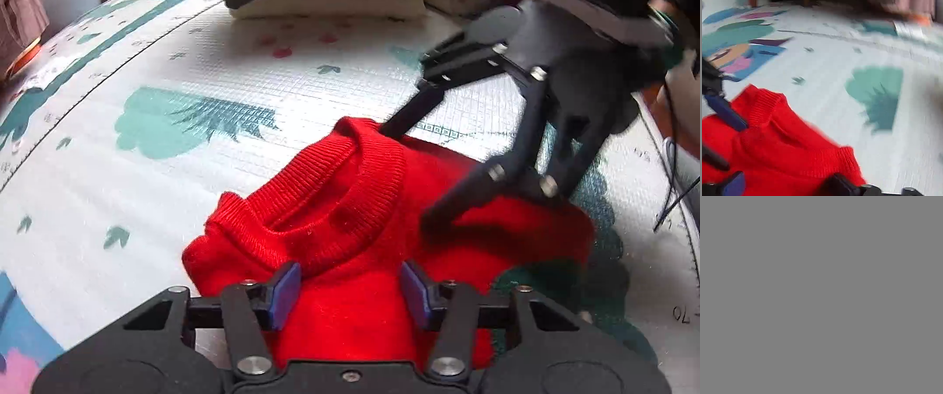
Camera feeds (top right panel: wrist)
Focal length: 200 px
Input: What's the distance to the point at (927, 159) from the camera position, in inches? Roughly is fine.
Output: 8 inches.
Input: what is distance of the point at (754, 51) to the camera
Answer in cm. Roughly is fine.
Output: 45 centimeters.
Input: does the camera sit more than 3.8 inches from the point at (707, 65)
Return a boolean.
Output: True
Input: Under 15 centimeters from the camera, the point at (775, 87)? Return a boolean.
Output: False
